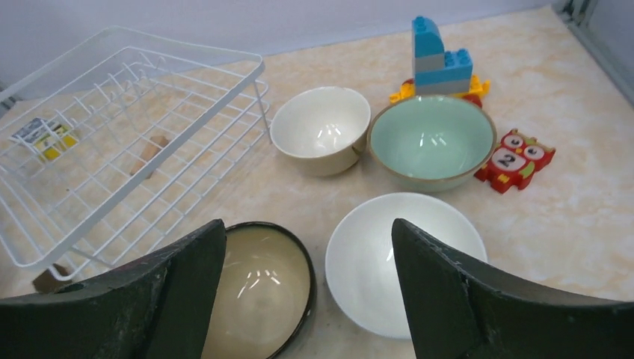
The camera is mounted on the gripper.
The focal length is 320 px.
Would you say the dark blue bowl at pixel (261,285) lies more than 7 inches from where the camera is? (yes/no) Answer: yes
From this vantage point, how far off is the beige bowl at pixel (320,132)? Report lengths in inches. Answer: ~16.4 inches
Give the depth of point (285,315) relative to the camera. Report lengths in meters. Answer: ~0.301 meters
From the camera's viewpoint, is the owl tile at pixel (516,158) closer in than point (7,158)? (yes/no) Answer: yes
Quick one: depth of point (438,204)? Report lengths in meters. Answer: ~0.267 meters
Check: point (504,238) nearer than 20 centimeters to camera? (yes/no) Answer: no
